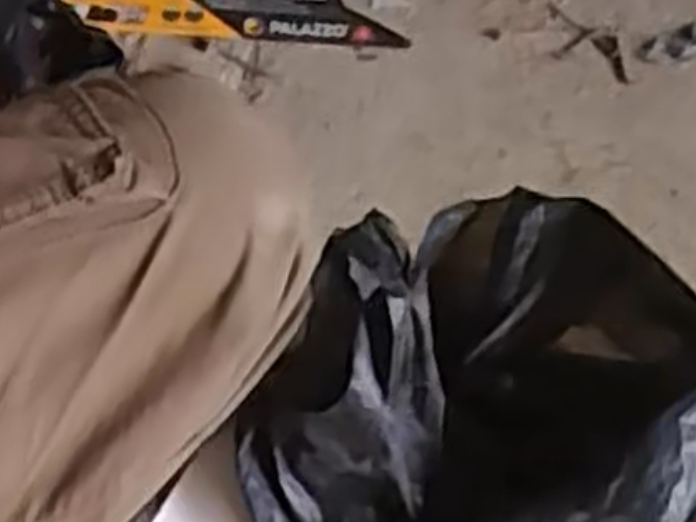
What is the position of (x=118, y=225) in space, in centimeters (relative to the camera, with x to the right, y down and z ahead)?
(-7.7, -1.2, 40.1)

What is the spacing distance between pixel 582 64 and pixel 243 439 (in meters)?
0.650

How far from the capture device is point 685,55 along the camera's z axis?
1101 mm

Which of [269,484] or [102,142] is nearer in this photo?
[102,142]

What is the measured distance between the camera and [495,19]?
1094 millimetres

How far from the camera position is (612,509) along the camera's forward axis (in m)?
0.483

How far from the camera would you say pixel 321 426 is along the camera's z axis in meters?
0.494

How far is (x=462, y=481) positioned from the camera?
21.04 inches

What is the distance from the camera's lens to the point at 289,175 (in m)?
0.432

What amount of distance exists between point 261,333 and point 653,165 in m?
0.641

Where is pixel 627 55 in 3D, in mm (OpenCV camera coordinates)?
(236, -177, 1091)

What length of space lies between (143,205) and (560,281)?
0.772 ft

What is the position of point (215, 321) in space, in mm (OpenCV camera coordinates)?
(-46, 21, 419)

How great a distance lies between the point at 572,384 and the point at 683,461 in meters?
0.075

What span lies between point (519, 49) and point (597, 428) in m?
0.599

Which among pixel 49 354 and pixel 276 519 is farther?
pixel 276 519

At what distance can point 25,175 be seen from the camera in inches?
15.89

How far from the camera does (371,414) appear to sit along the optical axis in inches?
18.84

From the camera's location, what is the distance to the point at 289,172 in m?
0.433

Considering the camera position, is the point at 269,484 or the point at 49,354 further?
the point at 269,484

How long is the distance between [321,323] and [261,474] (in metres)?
0.071
